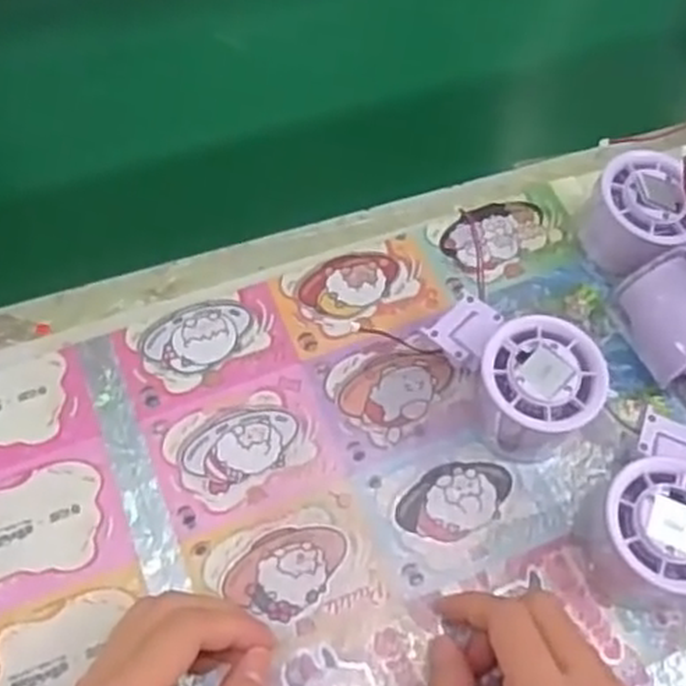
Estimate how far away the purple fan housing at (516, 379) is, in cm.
43.9
